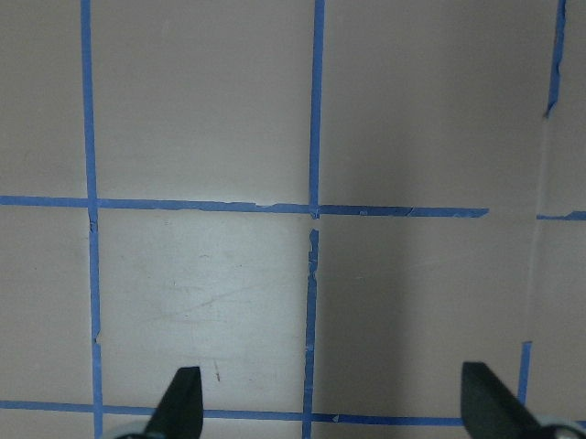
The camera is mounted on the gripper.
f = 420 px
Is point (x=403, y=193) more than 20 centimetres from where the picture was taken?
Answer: yes
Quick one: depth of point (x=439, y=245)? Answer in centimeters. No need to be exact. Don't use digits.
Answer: forty-six centimetres
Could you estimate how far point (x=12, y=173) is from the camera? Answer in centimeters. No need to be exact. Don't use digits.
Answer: forty-six centimetres
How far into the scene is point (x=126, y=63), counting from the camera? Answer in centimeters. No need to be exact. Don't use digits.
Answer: forty-four centimetres
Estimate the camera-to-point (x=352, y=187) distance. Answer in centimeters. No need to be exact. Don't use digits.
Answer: forty-five centimetres
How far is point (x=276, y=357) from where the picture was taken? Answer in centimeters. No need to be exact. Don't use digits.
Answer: forty-eight centimetres
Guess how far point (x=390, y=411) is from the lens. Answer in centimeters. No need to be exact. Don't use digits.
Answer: forty-eight centimetres
